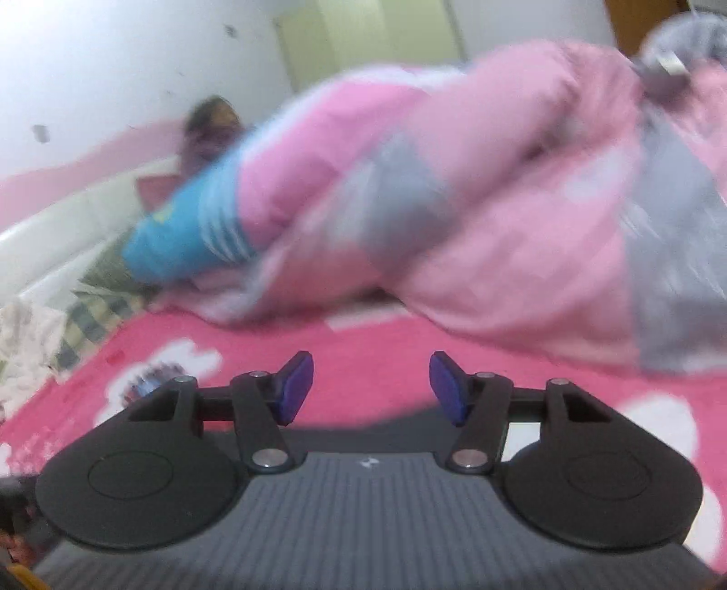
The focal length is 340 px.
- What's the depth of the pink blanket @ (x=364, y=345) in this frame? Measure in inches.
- 11.0 in
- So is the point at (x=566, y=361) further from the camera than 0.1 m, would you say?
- yes
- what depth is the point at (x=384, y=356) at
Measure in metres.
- 0.264 m
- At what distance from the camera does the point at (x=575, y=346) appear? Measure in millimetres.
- 211 mm
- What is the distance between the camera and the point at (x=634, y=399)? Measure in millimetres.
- 172 mm
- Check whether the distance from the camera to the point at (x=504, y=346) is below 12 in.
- yes
